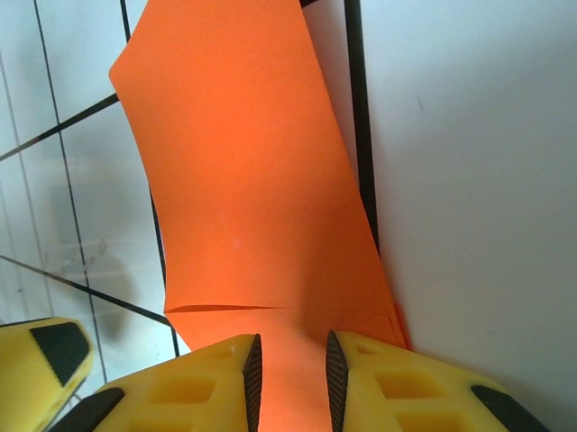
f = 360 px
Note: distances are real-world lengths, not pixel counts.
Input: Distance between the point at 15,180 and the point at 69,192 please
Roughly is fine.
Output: Measured in 3D, the distance from the point at 15,180 to the point at 69,192 is 13 cm.
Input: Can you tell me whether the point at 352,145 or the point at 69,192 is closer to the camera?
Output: Of the point at 352,145 and the point at 69,192, the camera is closer to the point at 352,145.
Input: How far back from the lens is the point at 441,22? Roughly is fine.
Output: The point at 441,22 sits 7 cm from the camera.
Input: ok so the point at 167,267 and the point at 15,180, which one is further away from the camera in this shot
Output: Of the pair the point at 167,267 and the point at 15,180, the one farther out is the point at 15,180.
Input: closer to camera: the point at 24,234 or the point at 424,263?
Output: Of the point at 24,234 and the point at 424,263, the shallower in depth is the point at 424,263.
